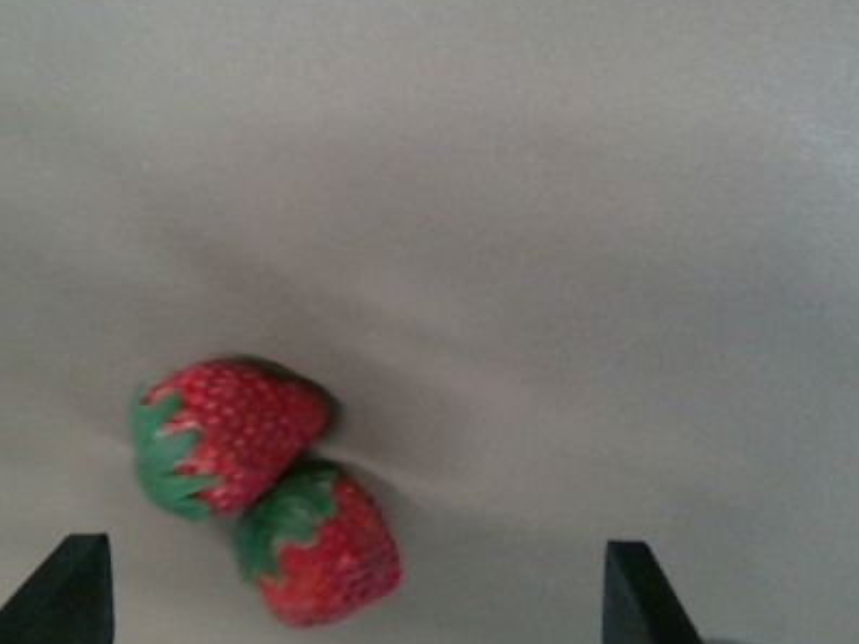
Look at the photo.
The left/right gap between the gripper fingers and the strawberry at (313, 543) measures 11 mm left.
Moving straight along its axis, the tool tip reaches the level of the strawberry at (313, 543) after 7 mm.
